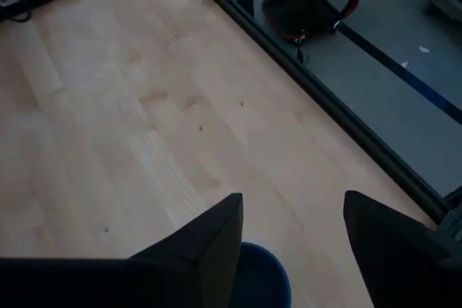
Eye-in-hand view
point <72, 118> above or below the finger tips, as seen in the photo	above
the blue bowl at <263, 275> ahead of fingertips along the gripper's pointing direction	84 mm
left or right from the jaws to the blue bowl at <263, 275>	left
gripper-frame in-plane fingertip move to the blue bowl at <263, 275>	13 mm to the left, then 118 mm down
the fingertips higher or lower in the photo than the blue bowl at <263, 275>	higher
